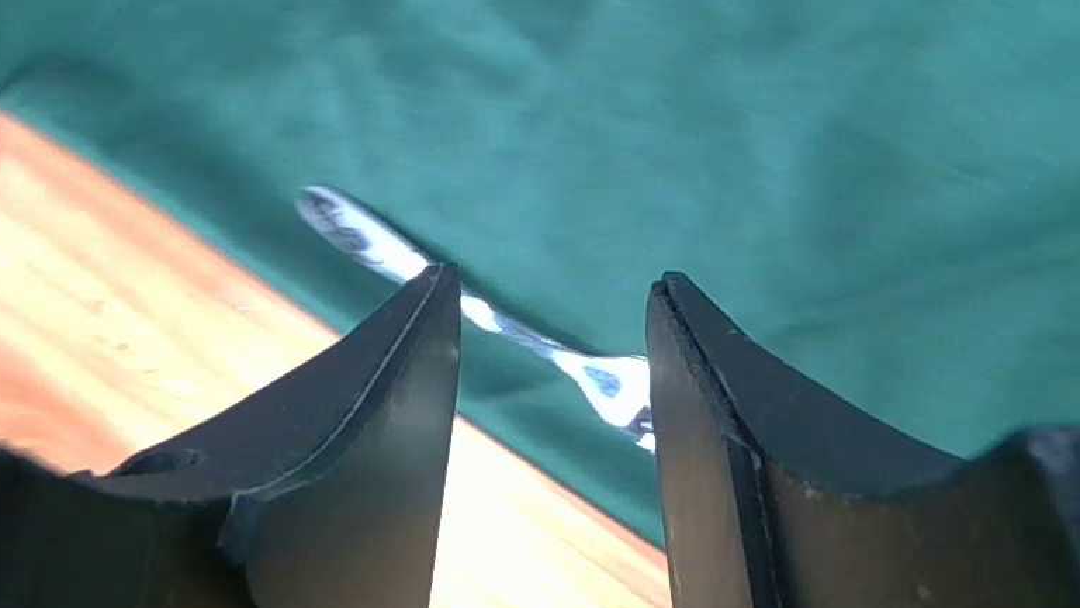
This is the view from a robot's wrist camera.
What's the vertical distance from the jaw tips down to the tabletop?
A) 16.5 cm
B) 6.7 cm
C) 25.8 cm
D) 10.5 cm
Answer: D
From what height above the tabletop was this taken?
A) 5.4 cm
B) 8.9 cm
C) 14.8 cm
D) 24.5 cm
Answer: D
